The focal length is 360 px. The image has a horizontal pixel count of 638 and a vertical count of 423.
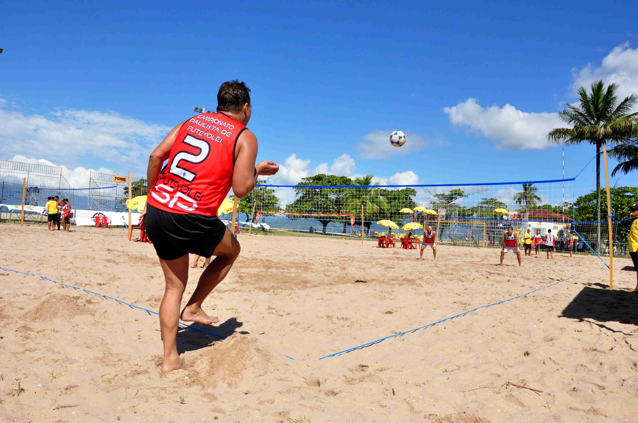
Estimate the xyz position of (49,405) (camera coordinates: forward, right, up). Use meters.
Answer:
(1.49, -1.11, -0.80)

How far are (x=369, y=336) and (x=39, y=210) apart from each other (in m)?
25.3

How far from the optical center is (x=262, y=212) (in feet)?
63.0

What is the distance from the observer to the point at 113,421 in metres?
1.43

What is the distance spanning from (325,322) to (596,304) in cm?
334

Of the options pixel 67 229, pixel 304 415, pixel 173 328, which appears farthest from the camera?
pixel 67 229

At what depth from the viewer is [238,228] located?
17922 millimetres

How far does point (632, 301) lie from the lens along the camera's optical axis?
4.56m

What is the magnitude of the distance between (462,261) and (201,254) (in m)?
8.55

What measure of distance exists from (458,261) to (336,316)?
6664 mm

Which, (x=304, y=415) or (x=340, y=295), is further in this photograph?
(x=340, y=295)

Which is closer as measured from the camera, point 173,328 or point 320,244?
point 173,328

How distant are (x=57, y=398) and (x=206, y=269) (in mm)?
1006

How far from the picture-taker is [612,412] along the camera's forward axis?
1688mm

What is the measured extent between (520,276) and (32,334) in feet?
23.3

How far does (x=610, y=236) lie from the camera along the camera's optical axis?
18.1 feet

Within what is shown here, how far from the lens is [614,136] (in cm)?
1944

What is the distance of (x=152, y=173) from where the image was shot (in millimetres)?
2064

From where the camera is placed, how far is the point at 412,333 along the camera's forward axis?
295 centimetres

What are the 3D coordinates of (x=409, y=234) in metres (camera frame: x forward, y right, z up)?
(16.92, 4.26, -1.09)

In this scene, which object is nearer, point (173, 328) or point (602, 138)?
point (173, 328)

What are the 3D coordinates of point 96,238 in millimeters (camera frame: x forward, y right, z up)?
(10273, -6336, -764)

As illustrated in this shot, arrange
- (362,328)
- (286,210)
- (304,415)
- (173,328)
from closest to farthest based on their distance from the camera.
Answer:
(304,415), (173,328), (362,328), (286,210)
